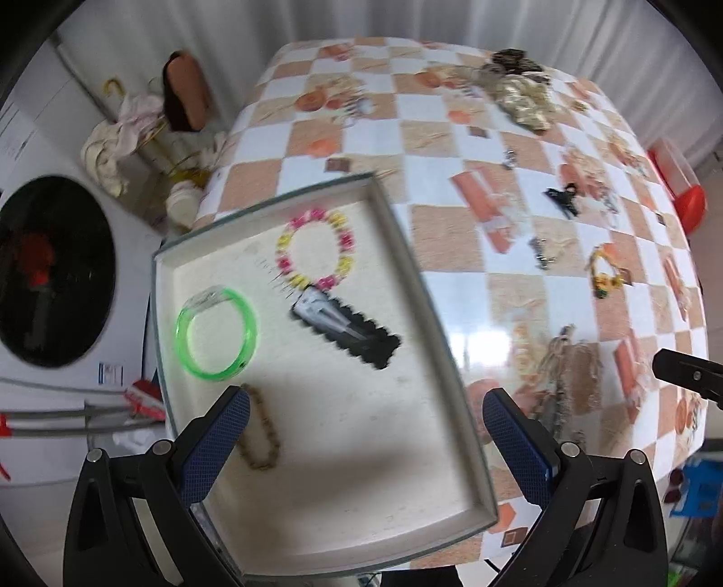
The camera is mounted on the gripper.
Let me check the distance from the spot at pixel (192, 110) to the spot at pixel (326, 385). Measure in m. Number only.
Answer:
0.751
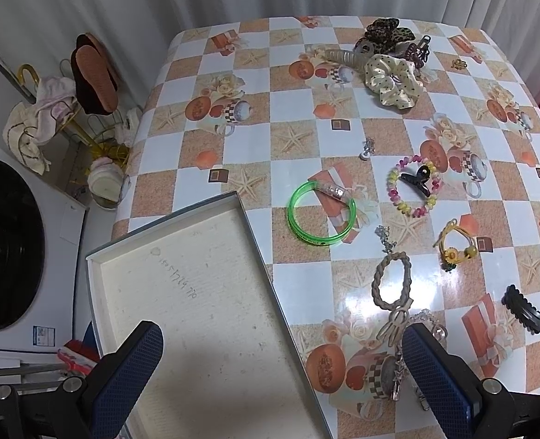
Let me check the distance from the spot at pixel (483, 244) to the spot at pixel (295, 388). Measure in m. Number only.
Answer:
0.280
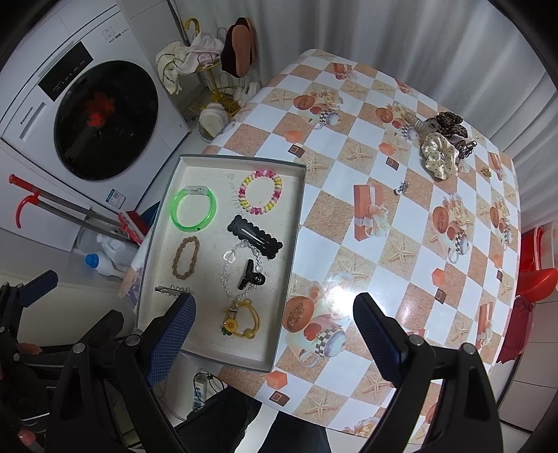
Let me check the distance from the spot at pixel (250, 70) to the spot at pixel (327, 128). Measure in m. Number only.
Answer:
0.778
